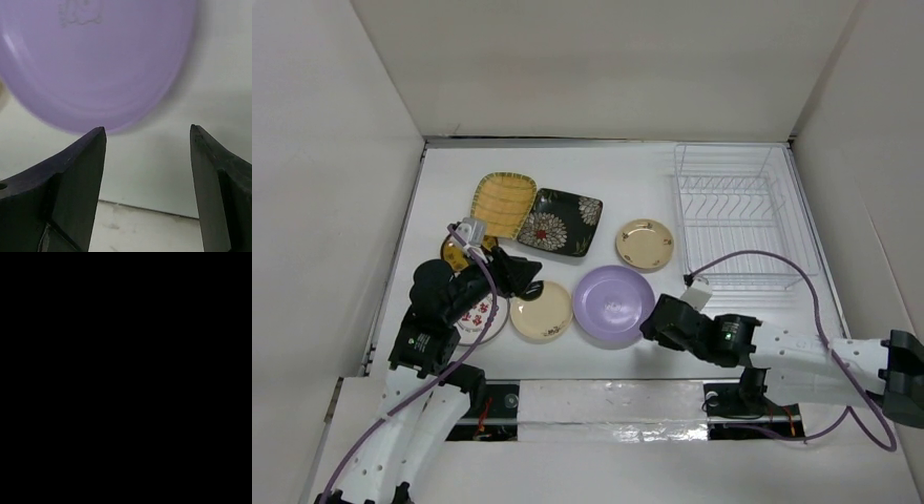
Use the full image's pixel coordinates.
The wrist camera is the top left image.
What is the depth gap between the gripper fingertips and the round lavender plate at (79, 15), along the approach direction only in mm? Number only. 109
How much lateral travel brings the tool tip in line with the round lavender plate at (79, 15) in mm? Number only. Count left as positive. 54
